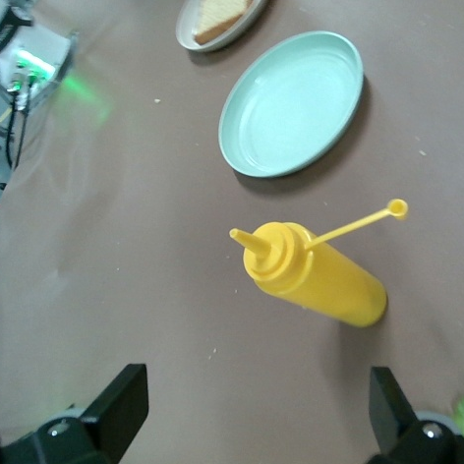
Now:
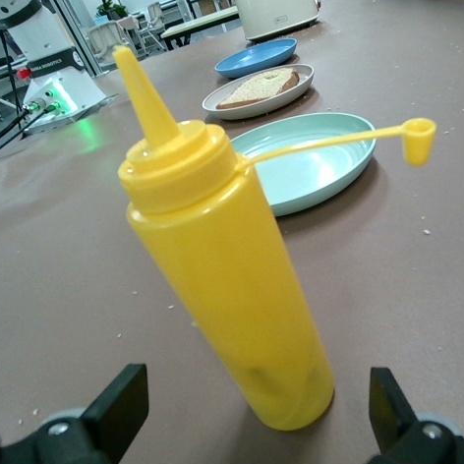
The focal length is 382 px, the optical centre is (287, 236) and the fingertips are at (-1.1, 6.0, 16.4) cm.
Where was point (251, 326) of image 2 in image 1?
[338, 302]
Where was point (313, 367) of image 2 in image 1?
[372, 296]
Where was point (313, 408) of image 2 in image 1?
[378, 312]
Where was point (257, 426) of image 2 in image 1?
[349, 329]
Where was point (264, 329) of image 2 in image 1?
[345, 299]
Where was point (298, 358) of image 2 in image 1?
[364, 299]
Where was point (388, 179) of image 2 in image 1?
[382, 98]
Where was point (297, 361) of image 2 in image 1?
[364, 300]
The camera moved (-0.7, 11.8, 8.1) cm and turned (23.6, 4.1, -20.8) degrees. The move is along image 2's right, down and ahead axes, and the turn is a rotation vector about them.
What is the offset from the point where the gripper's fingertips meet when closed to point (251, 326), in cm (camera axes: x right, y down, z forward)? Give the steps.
Match in image 1: (338, 302)
Lens distortion: small
Without the rotation = (338, 302) rotated by (-23.6, -4.1, 20.8) degrees = (254, 496)
Disparity in y = 496 - 326 = 170 px
Pixels from centre = 496 - 236 = 260 px
Depth = (focal length * move down - pixels from centre * move ahead) / disparity = (382 * 11.8 - 260 * 8.1) / 170 = (4507.6 - 2106) / 170 = 2401.6 / 170 = 14.1 cm
Right of the camera = (x - centre x) * depth / focal length = (251 - 287) * 14.1 / 382 = -1.3 cm
Down from the camera = (y - centre y) * depth / focal length = (326 - 236) * 14.1 / 382 = 3.3 cm
Offset = (right, down, depth) - fingertips = (-1.3, 3.3, 14.1) - (-1.1, 6.0, 16.4) = (-0.2, -2.7, -2.3) cm
If I closed now, would that point be between the fingertips? no
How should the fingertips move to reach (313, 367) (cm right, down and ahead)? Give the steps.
Match in image 1: (372, 296)
Lens distortion: small
Without the rotation = (372, 296) rotated by (-23.6, -4.1, 20.8) degrees = (294, 502)
Disparity in y = 502 - 367 = 135 px
Pixels from centre = 502 - 236 = 266 px
Depth = (focal length * move down - pixels from centre * move ahead) / disparity = (382 * 11.8 - 266 * 8.1) / 135 = (4507.6 - 2154.6) / 135 = 2353 / 135 = 17.4 cm
Right of the camera = (x - centre x) * depth / focal length = (313 - 287) * 17.4 / 382 = 1.2 cm
Down from the camera = (y - centre y) * depth / focal length = (367 - 236) * 17.4 / 382 = 6.0 cm
Offset = (right, down, depth) - fingertips = (1.2, 6.0, 17.4) - (-1.1, 6.0, 16.4) = (2.3, 0.0, 1.0) cm
If I closed now, would that point be between the fingertips? maybe
